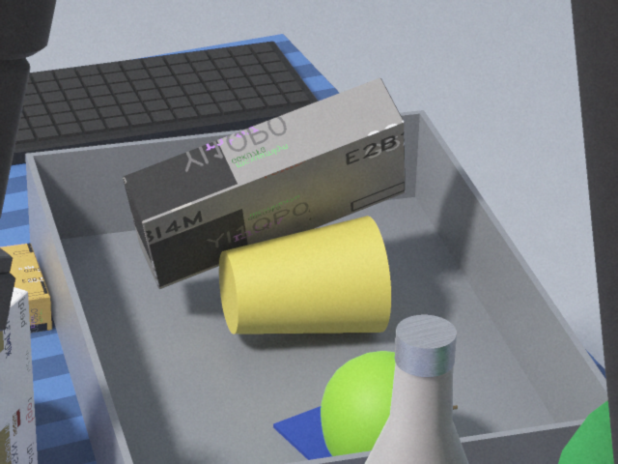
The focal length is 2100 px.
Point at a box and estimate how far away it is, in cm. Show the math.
Pixel: (268, 181)
Endpoints: (137, 234), (404, 129)
Size in the image = sqrt((404 - 137)^2 + (234 - 129)^2) = 287 px
True size: about 18.9 cm
Distance from the camera = focal length * true size / size in the image = 2100 * 18.9 / 287 = 138.3 cm
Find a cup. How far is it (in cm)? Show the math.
Pixel: (309, 282)
Endpoints: (219, 276), (389, 273)
Size in the image = sqrt((389 - 219)^2 + (276 - 273)^2) = 170 px
True size: about 11.7 cm
Distance from the camera = focal length * true size / size in the image = 2100 * 11.7 / 170 = 144.5 cm
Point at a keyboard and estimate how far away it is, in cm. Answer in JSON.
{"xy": [157, 98], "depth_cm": 170.8}
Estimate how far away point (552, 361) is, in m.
1.352
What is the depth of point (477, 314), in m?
1.469
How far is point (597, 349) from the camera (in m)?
2.615
